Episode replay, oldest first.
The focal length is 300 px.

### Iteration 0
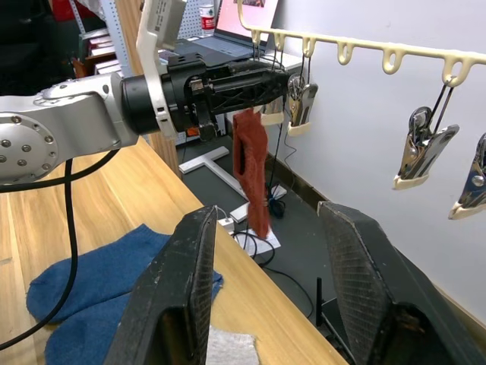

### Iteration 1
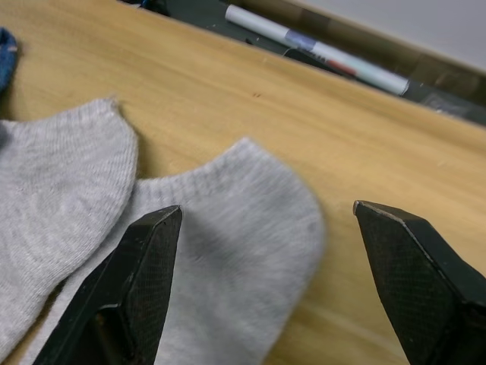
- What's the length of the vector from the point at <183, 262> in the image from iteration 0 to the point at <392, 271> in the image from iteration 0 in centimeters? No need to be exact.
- I get 5 cm.

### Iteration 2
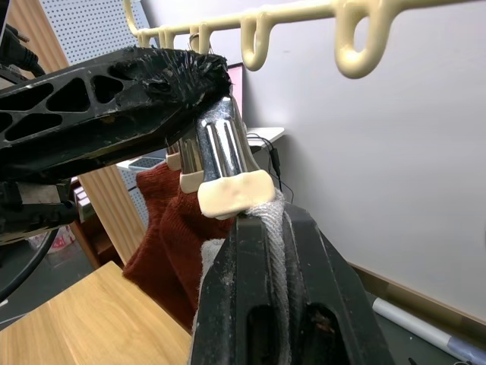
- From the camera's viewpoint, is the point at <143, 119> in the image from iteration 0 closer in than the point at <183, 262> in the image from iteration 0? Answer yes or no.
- No
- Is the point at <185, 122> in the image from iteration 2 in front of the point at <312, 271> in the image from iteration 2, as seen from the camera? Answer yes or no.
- No
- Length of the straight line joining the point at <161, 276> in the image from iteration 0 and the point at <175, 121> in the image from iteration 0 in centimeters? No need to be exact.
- My estimate is 20 cm.
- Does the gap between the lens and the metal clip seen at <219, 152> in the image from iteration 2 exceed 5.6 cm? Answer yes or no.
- Yes
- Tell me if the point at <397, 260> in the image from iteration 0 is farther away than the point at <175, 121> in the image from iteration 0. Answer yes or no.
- No
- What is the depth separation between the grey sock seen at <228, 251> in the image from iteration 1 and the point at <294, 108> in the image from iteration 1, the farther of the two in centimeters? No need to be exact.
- It's 3 cm deeper.
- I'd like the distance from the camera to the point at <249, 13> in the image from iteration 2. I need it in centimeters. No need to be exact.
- Roughly 11 cm.
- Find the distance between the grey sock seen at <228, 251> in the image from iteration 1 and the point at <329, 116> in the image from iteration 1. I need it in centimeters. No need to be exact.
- ~8 cm
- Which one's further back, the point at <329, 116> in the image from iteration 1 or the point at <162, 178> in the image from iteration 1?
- The point at <329, 116> in the image from iteration 1 is further.
